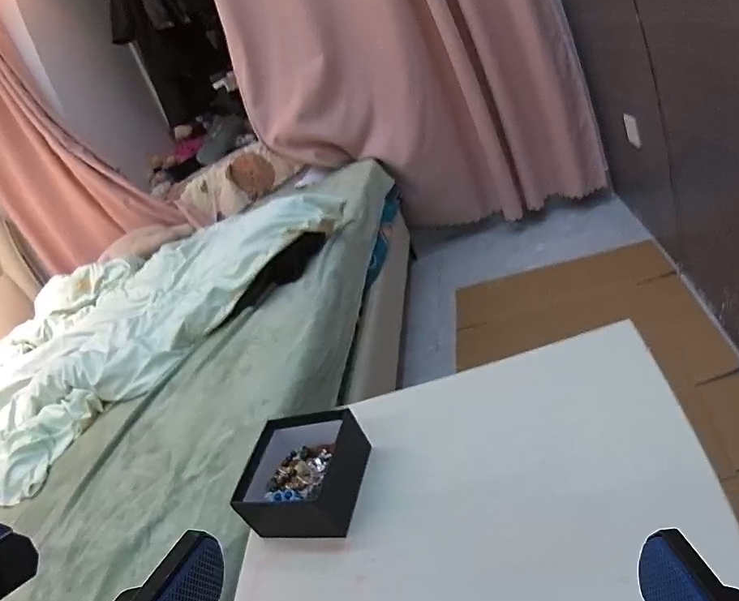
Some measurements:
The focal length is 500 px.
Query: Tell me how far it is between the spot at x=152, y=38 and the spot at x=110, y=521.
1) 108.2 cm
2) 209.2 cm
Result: 2
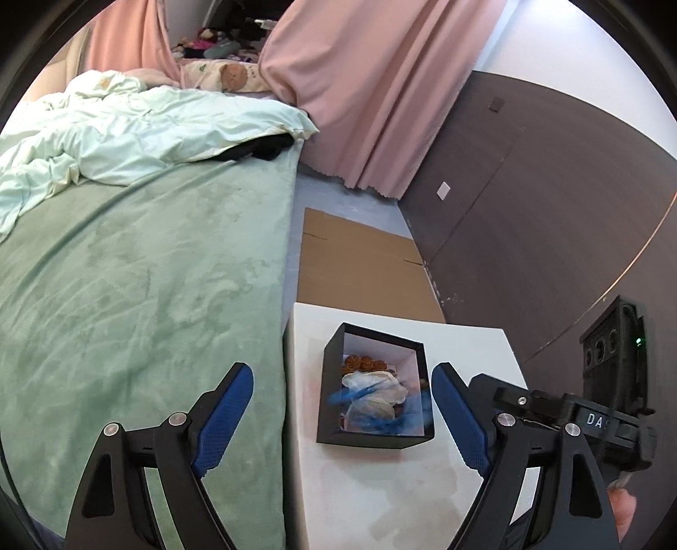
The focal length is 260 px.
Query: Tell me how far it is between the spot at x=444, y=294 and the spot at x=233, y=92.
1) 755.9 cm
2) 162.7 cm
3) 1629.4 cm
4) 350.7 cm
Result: 2
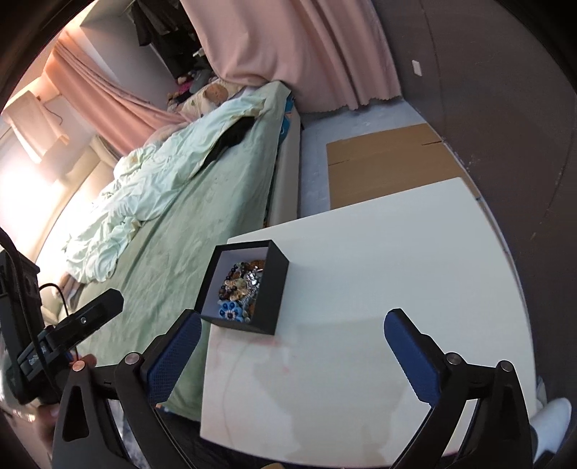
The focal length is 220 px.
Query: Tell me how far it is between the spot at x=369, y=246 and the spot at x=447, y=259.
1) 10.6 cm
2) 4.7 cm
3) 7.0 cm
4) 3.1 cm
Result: 1
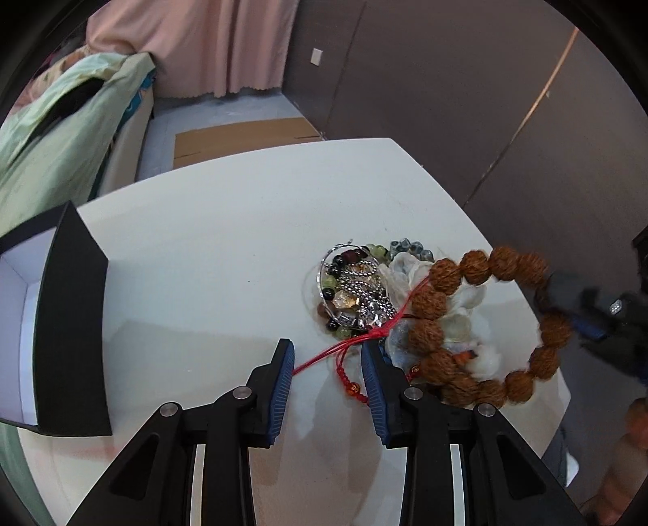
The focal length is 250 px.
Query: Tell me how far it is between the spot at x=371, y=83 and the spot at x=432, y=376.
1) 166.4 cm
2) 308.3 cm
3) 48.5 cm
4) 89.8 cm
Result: 4
